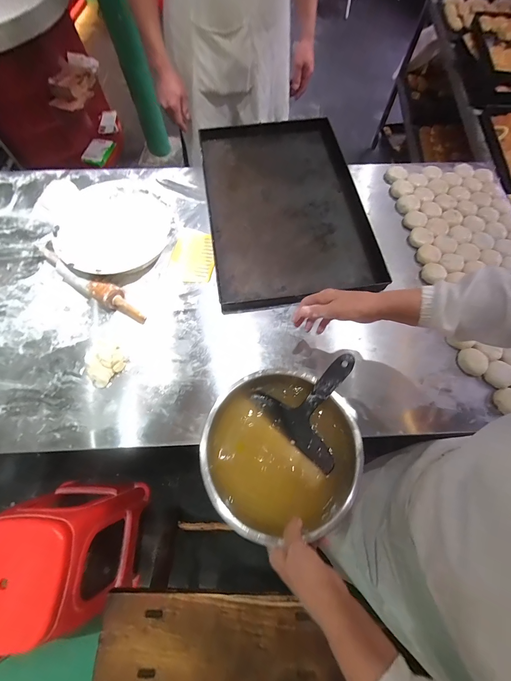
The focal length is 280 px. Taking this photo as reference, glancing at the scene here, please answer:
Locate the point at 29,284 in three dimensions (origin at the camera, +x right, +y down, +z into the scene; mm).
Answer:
(-571, -142, 715)

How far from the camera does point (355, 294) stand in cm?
46.8

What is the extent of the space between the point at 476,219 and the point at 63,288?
1.107 metres

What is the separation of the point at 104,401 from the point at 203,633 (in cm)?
54.3

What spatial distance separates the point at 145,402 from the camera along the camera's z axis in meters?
0.605

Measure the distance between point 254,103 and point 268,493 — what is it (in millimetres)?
1134

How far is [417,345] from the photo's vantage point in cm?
65.7

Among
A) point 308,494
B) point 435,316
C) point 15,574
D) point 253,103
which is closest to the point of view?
point 435,316

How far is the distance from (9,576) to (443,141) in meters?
2.308

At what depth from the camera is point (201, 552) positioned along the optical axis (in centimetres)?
125.3

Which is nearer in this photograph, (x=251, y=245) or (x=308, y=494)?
(x=308, y=494)

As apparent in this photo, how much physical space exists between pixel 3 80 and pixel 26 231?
118.8 cm

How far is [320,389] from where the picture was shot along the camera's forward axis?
476 mm

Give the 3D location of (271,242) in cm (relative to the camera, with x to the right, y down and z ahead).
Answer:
(4.4, -27.0, 77.6)

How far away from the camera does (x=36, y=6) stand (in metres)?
1.311

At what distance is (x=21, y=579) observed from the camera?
2.477ft

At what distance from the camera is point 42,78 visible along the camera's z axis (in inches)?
58.08

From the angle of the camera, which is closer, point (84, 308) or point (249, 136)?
point (84, 308)

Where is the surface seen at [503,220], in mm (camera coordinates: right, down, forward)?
(687, -332, 785)

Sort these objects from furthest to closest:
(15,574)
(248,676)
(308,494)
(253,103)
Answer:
(253,103)
(15,574)
(248,676)
(308,494)

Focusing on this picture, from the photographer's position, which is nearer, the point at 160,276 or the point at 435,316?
the point at 435,316

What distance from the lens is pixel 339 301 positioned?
47.3 centimetres

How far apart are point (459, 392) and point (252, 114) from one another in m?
1.049
